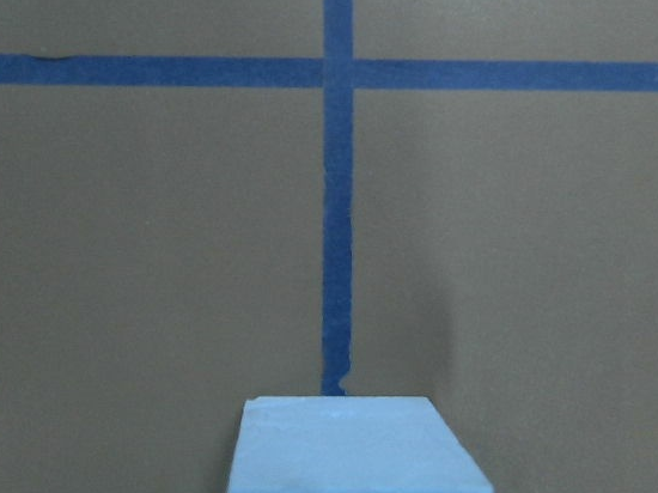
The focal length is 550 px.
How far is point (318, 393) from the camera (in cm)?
18.4
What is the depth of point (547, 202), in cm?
18.6
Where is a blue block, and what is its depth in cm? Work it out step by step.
Location: (312, 455)
Edge pixels: (235, 455), (468, 455)
Size in the image = 468 - 235 = 233 px
Physical size ≈ 5.6 cm
Depth = focal length × physical size / size in the image = 550 × 5.6 / 233 = 13.2 cm
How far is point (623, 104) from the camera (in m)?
0.186
